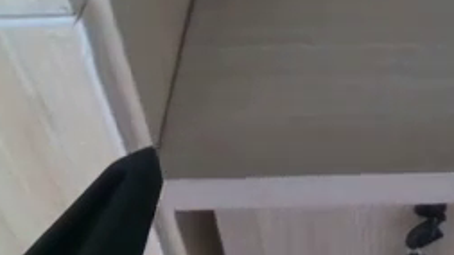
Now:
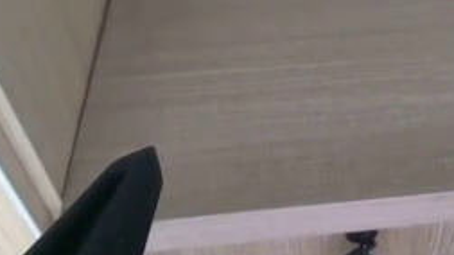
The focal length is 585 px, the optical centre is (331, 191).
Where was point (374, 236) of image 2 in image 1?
[443, 209]
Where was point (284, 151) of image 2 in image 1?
[363, 124]
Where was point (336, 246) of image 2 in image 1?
[405, 219]
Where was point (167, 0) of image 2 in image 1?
out of view
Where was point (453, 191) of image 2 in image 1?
out of view
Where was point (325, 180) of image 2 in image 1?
[402, 152]
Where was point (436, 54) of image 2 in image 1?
out of view
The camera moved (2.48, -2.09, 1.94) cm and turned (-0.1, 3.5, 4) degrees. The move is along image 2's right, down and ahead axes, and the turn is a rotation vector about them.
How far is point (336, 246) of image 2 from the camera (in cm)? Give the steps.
Match in image 1: (405, 219)
Lens distortion: small
With the camera's turn undone = (405, 219) rotated by (0.1, -3.5, -4) degrees = (371, 214)
Shift in x = 371 - 336 = 35 px
Pixels from centre = 371 - 331 = 40 px
Depth = (focal length * move right - pixels from centre * move ahead) / shift = (585 * 2.48 - 40 * 1.94) / 35 = (1450.8 - 77.6) / 35 = 1373.2 / 35 = 39.2 cm
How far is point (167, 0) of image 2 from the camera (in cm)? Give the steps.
Match in image 1: out of view, so can't triangulate
Depth: about 48.1 cm
